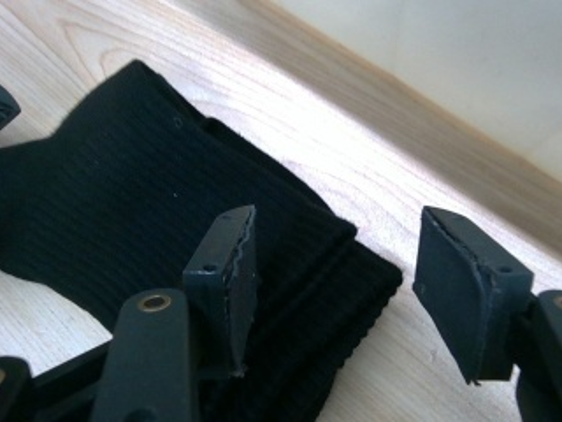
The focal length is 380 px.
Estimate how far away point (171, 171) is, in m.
0.125
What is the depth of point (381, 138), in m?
0.150
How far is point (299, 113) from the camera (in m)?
0.156
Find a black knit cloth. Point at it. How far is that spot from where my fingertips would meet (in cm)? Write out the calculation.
Where the fingertips would meet: pixel (335, 233), depth ≈ 11.2 cm
Black knit cloth: pixel (95, 201), depth ≈ 12.1 cm
Forward = object depth - fingertip depth = 12.1 - 11.2 = 0.9 cm
Right of the fingertips ≈ -7.6 cm
Down from the fingertips ≈ -1.0 cm
Straight-line distance = √(forward² + right² + down²) = √(0.9² + (-7.6)² + (-1.0)²) = 7.7 cm
